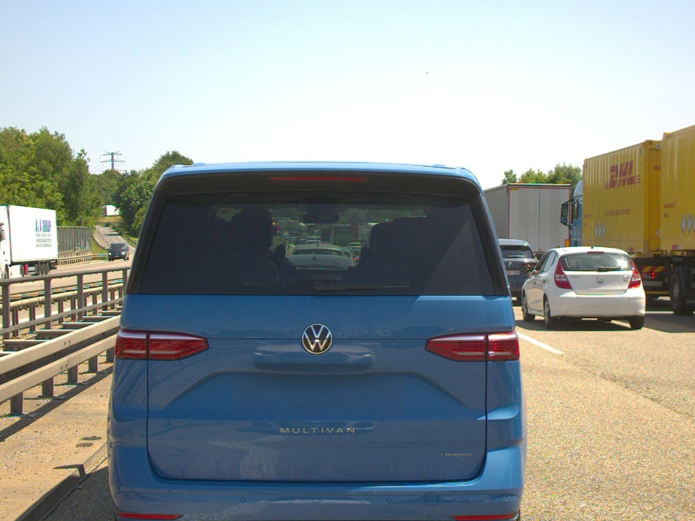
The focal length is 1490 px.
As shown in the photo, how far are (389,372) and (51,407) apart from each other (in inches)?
280

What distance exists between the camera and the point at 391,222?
6.28 metres

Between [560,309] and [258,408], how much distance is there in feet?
69.2

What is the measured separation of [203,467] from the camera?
6.22 metres

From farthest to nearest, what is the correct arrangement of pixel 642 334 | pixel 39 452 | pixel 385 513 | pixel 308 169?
pixel 642 334
pixel 39 452
pixel 308 169
pixel 385 513

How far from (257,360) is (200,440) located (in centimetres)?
41

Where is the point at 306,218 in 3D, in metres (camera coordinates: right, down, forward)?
(-0.17, -0.18, 6.23)

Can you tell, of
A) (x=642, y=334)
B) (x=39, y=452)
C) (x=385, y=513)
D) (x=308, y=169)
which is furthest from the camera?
(x=642, y=334)

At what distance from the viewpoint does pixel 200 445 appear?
6.21m

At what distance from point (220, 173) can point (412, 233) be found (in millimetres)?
864

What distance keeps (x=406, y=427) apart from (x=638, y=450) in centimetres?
514

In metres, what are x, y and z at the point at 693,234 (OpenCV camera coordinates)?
(7.41, -0.55, 31.89)

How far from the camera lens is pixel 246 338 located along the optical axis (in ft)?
20.3

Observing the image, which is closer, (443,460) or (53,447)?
(443,460)

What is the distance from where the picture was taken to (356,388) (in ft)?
20.7

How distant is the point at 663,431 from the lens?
12.1 meters

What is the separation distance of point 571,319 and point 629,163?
41.0ft

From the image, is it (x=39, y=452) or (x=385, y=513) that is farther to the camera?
(x=39, y=452)

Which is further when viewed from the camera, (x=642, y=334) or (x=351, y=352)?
(x=642, y=334)

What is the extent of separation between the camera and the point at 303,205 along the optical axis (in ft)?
20.8

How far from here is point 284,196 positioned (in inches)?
248

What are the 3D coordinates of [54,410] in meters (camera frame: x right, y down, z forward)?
(-2.48, 1.26, 12.57)

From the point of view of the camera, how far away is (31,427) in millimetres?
11495
